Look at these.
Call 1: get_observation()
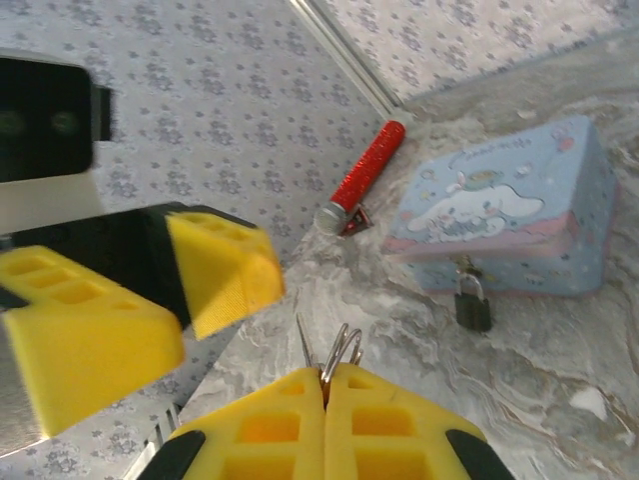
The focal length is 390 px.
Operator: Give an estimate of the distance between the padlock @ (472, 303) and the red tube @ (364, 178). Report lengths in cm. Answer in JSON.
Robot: {"answer_cm": 34.9}
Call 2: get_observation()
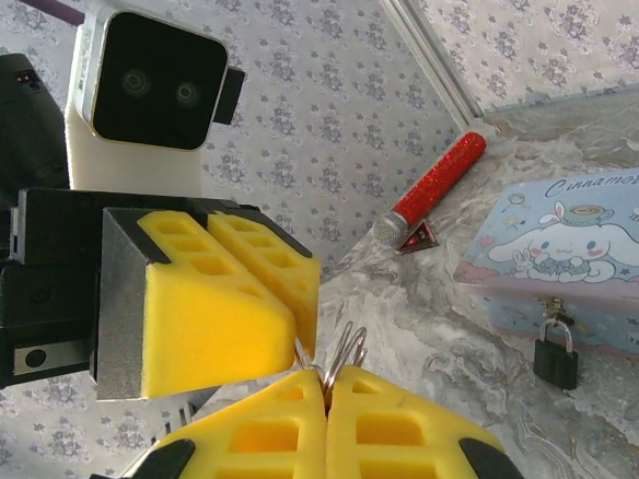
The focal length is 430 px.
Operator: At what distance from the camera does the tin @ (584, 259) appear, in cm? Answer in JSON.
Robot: {"answer_cm": 30.3}
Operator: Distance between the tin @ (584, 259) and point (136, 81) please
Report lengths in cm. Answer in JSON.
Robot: {"answer_cm": 30.6}
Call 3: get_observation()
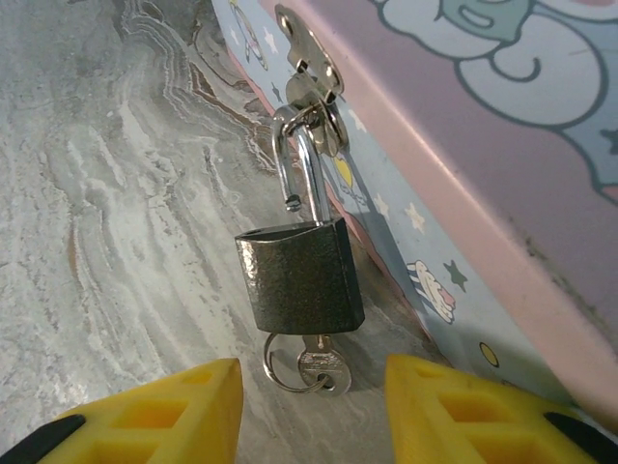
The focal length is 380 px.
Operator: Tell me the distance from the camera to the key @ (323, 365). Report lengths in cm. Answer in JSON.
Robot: {"answer_cm": 11.0}
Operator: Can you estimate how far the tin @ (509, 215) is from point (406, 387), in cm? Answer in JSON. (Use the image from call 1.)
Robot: {"answer_cm": 18.0}
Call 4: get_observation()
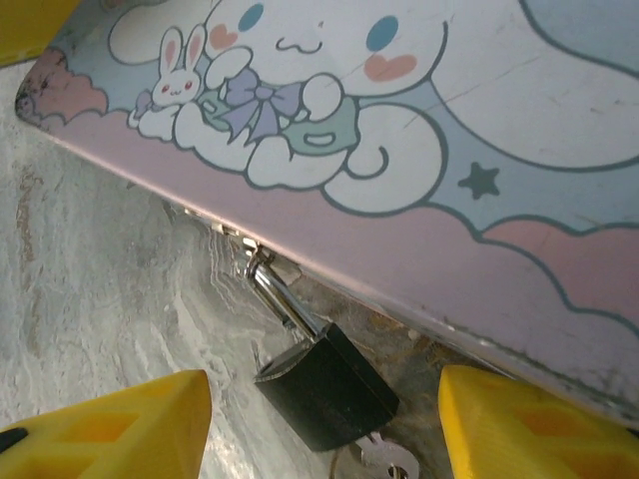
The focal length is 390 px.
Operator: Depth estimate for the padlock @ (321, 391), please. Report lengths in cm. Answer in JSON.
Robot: {"answer_cm": 9.4}
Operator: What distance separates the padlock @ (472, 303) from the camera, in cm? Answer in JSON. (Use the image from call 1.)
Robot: {"answer_cm": 33.3}
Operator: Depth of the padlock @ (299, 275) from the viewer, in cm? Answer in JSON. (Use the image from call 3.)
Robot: {"answer_cm": 9.3}
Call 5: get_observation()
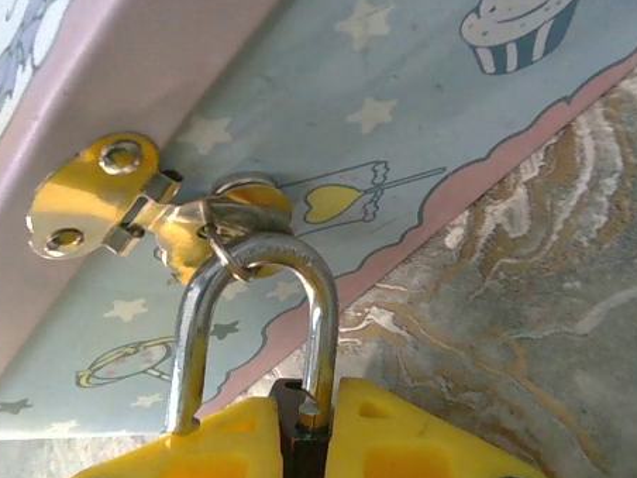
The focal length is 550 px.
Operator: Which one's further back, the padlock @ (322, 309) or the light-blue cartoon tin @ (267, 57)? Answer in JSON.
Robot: {"answer": "padlock"}
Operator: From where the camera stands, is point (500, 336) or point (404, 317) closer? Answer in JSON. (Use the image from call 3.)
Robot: {"answer": "point (500, 336)"}
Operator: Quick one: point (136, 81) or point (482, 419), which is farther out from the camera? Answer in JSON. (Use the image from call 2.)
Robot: {"answer": "point (482, 419)"}
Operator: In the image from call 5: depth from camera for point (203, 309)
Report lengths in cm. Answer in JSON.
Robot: {"answer_cm": 8.0}
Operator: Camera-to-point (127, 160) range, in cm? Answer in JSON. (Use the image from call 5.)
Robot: {"answer_cm": 6.6}
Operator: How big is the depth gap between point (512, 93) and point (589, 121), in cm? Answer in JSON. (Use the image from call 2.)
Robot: {"answer_cm": 17.8}
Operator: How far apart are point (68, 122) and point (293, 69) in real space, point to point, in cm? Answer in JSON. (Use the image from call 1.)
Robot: {"answer_cm": 66.0}
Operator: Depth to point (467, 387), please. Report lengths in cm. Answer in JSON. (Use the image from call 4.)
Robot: {"answer_cm": 7.8}
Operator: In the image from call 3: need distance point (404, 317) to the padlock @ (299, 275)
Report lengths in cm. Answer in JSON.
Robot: {"answer_cm": 4.2}
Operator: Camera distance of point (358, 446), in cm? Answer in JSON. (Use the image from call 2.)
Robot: {"answer_cm": 6.3}
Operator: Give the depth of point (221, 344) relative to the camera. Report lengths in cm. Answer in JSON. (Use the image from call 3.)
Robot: {"answer_cm": 11.7}
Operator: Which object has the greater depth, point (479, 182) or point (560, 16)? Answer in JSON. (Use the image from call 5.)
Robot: {"answer": "point (479, 182)"}
